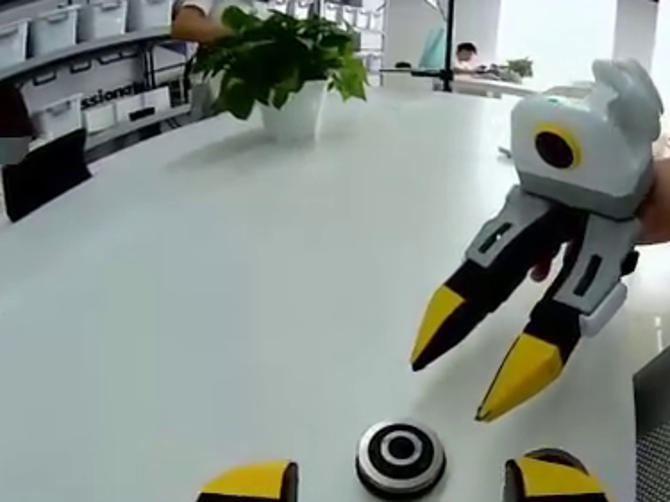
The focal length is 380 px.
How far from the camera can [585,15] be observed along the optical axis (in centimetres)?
338.4

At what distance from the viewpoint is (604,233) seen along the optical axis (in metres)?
0.161

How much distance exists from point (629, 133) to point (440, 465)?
7.39 inches

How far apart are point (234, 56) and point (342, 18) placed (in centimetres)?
321.1

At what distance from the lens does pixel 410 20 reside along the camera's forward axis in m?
4.498

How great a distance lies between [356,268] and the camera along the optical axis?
332 mm

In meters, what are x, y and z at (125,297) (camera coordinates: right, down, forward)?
(-0.201, 0.037, 0.320)

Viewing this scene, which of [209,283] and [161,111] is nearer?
[209,283]

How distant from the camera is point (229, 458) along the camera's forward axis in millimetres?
179

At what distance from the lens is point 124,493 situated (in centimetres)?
15.6

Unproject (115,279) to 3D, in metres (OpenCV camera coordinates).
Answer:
(-0.233, 0.022, 0.349)

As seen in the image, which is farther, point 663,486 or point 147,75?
point 147,75

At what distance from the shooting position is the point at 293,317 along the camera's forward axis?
28.0 centimetres

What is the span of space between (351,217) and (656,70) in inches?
207.09

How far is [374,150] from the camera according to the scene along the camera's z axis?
26.57 inches

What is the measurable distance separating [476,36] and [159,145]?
15.652 feet

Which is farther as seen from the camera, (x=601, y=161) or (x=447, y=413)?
(x=447, y=413)

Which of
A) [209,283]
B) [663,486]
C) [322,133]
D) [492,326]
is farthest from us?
[322,133]

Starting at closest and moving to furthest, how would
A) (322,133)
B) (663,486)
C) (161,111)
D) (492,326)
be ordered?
1. (663,486)
2. (492,326)
3. (322,133)
4. (161,111)

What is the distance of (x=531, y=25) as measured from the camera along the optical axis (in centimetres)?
380.8

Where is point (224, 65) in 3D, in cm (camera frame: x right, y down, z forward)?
(-23.3, -36.4, 66.5)

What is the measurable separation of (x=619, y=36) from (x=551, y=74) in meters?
1.139

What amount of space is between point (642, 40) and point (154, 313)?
18.189 ft
